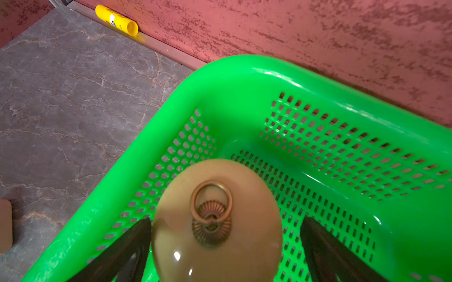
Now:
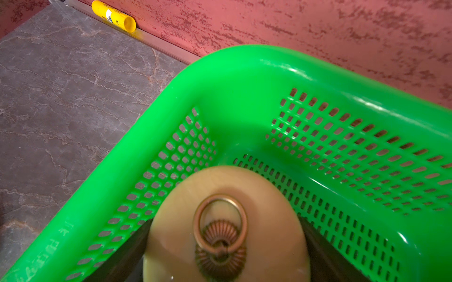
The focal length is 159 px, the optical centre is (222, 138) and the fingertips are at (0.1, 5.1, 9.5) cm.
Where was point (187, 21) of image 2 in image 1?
[187, 27]
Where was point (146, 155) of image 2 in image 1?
[157, 150]
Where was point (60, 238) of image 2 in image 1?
[92, 216]
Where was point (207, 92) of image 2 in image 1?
[208, 96]
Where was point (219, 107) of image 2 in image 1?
[219, 108]
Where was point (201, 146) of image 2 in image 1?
[202, 142]
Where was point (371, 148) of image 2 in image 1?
[347, 143]
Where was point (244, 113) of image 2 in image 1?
[241, 113]
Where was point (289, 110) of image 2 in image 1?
[279, 110]
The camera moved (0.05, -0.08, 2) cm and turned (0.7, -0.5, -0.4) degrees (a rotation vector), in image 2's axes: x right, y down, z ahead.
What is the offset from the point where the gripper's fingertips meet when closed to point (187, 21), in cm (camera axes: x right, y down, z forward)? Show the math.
In image 1: (187, 27)
Lens distortion: small
With the camera's turn undone = (187, 27) rotated by (-0.7, 0.5, 0.4) degrees = (189, 30)
Parallax in y = 30 - 21 = 9 px, too small to triangulate
Estimated depth ≈ 23.1 cm
Right of the camera ≈ -5.2 cm
Down from the camera ≈ -16.0 cm
From the fingertips = (right, down, depth) - fingertips = (-5.2, -16.0, 23.1) - (0.1, 5.1, 9.5) = (-5.3, -21.1, 13.6) cm
Would the fingertips close on that exact spot? no
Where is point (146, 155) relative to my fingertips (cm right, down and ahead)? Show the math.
In image 1: (157, 150)
Lens distortion: small
With the camera's turn undone = (157, 150) rotated by (-0.7, 0.5, 0.4) degrees = (158, 151)
Parallax in x = 158 - 146 = 12 px
Pixels from centre = 158 - 222 = -64 px
Depth = (focal length · move right - pixels from centre · move ahead) / parallax = (159 · 0.05 - (-64) · 2) / 12 = (7.95 - (-128)) / 12 = 135.95 / 12 = 11.3 cm
Right of the camera = (x - centre x) · depth / focal length = (146 - 222) · 11.3 / 159 = -5.4 cm
Down from the camera = (y - centre y) · depth / focal length = (155 - 138) · 11.3 / 159 = 1.2 cm
From the fingertips = (right, down, depth) - fingertips = (-5.4, 1.2, 11.3) - (0.1, 5.1, 9.5) = (-5.5, -3.9, 1.8) cm
Would the fingertips close on that exact spot? no
